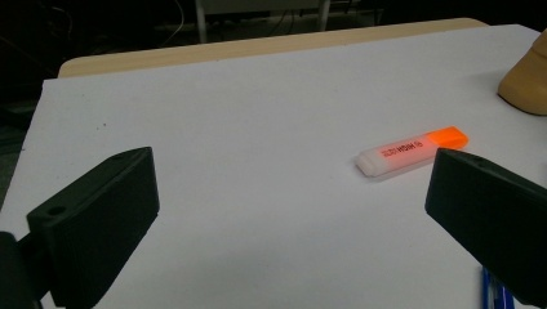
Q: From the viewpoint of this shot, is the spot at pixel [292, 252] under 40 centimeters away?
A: Yes
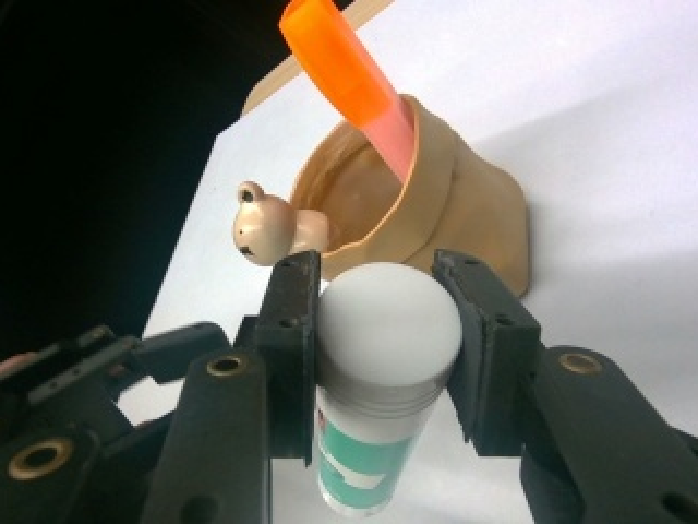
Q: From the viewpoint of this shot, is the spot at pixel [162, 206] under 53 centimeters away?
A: No
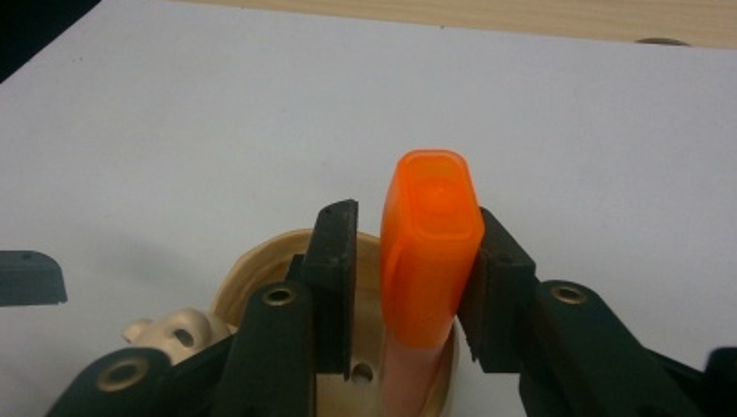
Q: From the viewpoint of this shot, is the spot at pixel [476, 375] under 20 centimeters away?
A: Yes
